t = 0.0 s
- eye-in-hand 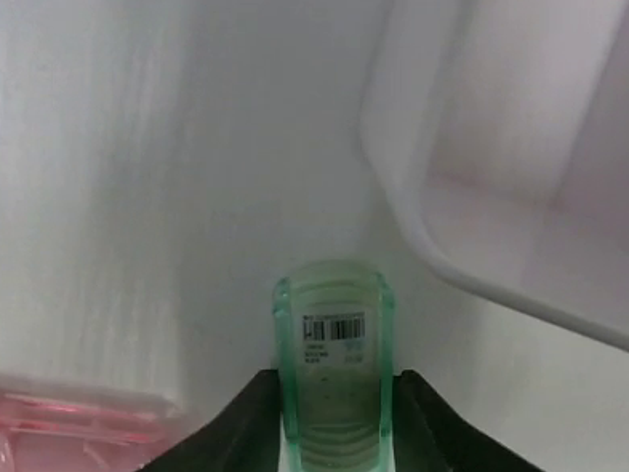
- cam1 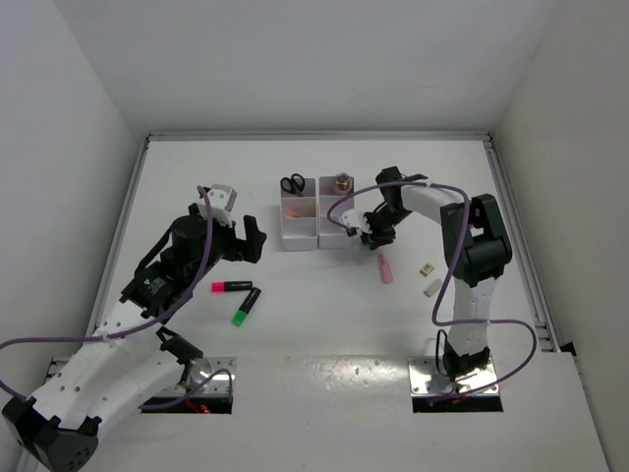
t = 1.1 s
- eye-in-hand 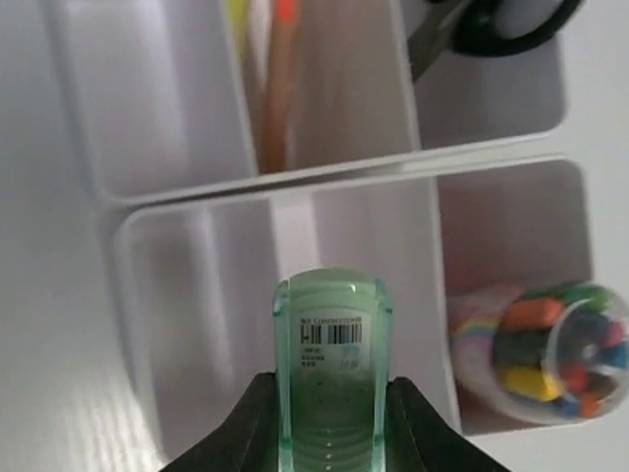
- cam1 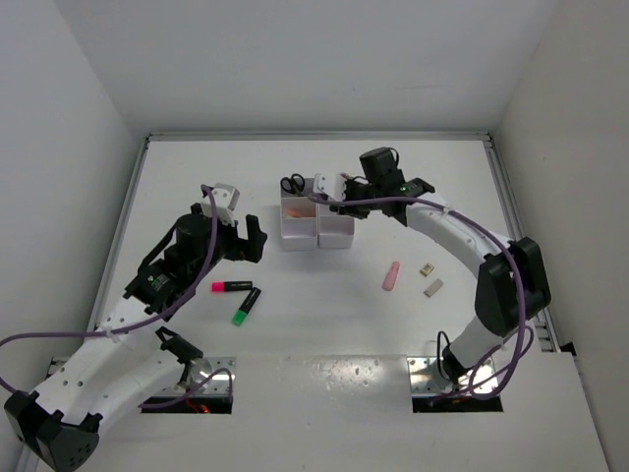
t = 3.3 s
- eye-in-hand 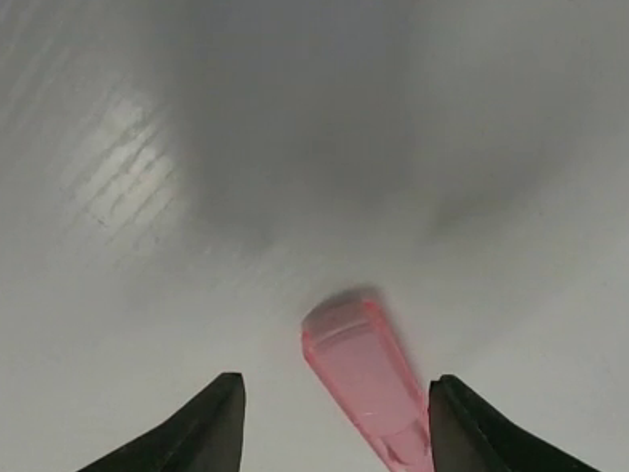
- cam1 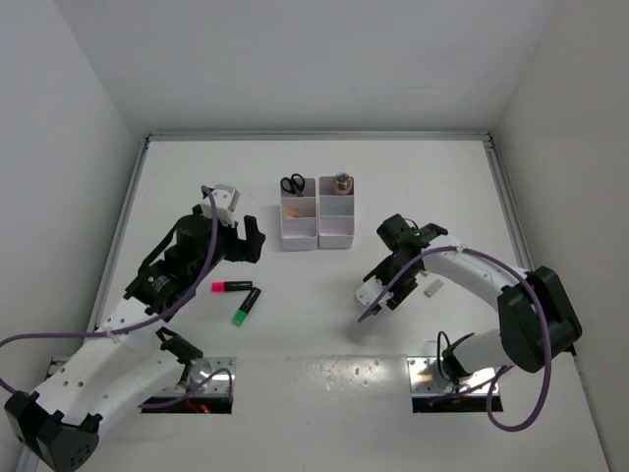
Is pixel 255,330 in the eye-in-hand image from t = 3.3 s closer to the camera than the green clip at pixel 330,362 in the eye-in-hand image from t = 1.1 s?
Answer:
no
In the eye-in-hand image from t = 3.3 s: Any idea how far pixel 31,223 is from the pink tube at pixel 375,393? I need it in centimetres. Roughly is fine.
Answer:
11cm
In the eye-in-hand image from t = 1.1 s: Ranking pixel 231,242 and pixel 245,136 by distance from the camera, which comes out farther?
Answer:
pixel 231,242
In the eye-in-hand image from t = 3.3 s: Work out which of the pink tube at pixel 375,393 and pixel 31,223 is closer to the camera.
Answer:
pixel 31,223
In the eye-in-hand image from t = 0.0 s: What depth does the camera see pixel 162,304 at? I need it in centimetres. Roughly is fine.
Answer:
14cm
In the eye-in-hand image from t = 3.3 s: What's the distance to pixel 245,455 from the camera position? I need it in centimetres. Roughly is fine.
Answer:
22cm
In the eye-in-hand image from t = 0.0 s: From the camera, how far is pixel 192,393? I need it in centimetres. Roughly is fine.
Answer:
15cm
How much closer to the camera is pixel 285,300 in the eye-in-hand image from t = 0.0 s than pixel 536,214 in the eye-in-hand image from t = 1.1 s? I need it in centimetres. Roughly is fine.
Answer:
9cm
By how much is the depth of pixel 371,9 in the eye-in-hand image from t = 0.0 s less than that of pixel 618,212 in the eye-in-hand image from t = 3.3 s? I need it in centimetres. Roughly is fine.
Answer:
6cm
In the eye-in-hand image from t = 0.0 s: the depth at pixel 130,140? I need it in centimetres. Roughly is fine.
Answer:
14cm
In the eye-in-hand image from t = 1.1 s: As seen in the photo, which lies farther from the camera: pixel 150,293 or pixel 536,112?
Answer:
pixel 150,293
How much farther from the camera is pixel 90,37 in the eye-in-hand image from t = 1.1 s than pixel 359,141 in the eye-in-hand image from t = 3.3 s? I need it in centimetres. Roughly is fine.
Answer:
11cm
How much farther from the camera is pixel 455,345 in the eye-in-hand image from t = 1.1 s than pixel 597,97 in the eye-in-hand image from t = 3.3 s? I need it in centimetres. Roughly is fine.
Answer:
4cm
